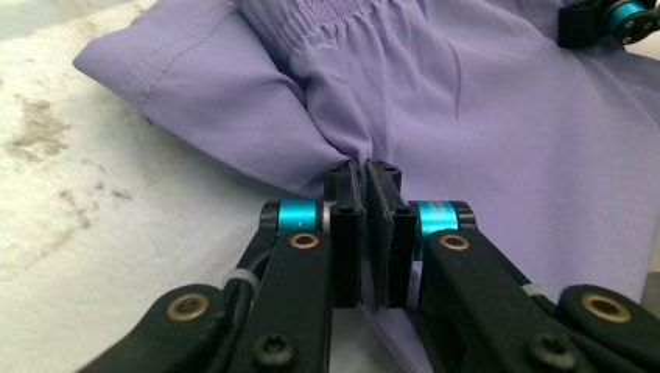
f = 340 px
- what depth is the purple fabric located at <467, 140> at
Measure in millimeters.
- Its depth is about 127mm.
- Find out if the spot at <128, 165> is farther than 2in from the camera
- Yes.
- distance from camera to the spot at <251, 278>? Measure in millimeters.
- Somewhere near 66mm.
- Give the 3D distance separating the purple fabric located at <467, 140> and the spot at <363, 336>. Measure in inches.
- They're about 3.1in apart.
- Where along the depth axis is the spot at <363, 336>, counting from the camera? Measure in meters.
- Roughly 0.093m.
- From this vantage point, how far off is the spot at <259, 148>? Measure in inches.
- Looks like 3.8in.
